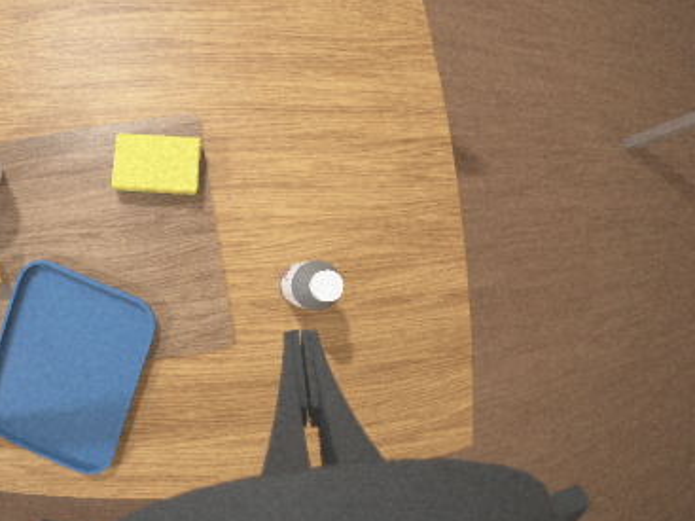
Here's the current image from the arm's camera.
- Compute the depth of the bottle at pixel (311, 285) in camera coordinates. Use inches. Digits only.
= 17.2
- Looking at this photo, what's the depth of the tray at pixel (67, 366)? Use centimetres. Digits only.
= 44.9
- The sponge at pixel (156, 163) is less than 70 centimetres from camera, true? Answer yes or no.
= Yes.
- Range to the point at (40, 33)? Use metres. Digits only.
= 0.445
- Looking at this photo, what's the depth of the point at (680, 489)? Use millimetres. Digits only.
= 1763
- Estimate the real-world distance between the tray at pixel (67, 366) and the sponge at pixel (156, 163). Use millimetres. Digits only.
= 264
